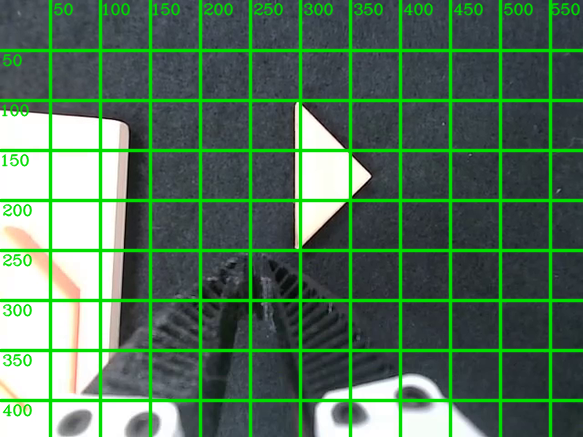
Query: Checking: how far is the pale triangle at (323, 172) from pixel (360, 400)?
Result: 0.079m
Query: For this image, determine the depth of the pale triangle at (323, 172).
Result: 0.140m
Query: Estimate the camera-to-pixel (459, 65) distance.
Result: 0.148m
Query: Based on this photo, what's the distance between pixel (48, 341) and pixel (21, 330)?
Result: 0.010m
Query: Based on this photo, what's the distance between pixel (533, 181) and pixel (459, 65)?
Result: 0.050m
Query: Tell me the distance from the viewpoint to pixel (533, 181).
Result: 0.150m
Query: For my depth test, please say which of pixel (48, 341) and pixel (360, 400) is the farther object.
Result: pixel (48, 341)
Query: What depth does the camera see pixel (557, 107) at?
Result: 0.149m
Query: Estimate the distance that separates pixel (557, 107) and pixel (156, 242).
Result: 0.151m
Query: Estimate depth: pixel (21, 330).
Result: 0.145m
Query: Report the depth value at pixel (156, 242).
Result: 0.146m
